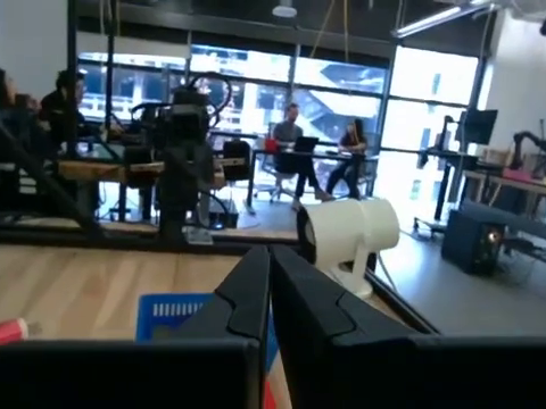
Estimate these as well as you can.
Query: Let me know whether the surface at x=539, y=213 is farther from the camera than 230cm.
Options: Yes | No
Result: Yes
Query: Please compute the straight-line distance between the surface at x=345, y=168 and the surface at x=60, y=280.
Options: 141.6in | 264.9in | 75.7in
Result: 141.6in
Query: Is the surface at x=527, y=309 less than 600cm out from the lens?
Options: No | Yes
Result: Yes
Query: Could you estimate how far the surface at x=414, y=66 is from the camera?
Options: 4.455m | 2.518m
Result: 4.455m
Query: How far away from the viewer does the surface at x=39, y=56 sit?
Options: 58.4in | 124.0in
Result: 124.0in
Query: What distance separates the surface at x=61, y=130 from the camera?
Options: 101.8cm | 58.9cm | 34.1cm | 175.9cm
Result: 175.9cm
